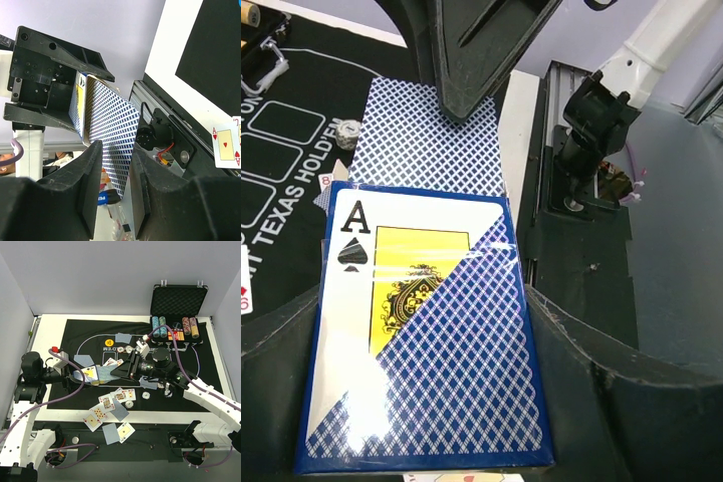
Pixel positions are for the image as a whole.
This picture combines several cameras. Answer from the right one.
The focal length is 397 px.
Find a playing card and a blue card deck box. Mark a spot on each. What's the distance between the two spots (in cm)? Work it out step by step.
Playing card: pixel (425, 140), depth ≈ 17.2 cm
Blue card deck box: pixel (425, 331), depth ≈ 9.6 cm
Difference in the image plane ≈ 6.7 cm
Depth difference = 17.2 - 9.6 = 7.6 cm
Total distance = sqrt(difference in the image plane^2 + depth difference^2) = sqrt(6.7^2 + 7.6^2) = 10.1 cm
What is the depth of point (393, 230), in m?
0.142
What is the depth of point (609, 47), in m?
0.753
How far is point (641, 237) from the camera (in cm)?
57.1
